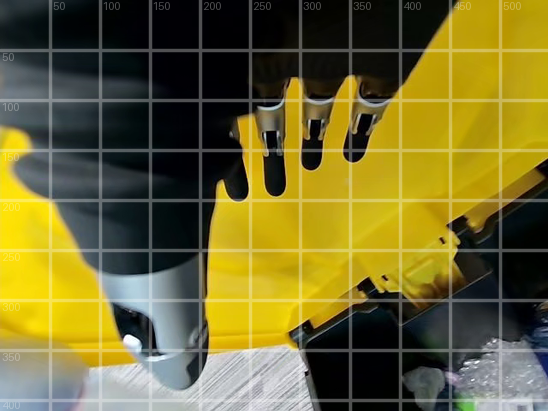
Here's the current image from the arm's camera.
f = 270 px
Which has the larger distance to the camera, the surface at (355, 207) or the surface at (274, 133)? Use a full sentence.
Between the surface at (274, 133) and the surface at (355, 207), the one that lies farther from the camera is the surface at (355, 207).
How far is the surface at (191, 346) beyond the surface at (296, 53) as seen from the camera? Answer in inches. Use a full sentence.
Taking the surface at (296, 53) as the reference, the surface at (191, 346) is farther away by 1.1 inches.
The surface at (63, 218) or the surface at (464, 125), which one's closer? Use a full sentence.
Looking at the surface at (464, 125) and the surface at (63, 218), the camera sits closer to the surface at (63, 218).
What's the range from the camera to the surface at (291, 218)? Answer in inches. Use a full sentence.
Along the camera's viewing axis, the surface at (291, 218) is 9.6 inches out.
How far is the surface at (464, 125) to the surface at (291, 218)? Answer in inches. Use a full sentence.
The estimated distance from the surface at (291, 218) to the surface at (464, 125) is 6.5 inches.
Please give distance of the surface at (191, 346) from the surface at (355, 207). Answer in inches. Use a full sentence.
The distance separating the surface at (191, 346) and the surface at (355, 207) is roughly 7.4 inches.
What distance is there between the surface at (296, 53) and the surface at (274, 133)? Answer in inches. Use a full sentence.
The surface at (296, 53) and the surface at (274, 133) sit about 3.3 inches from each other.
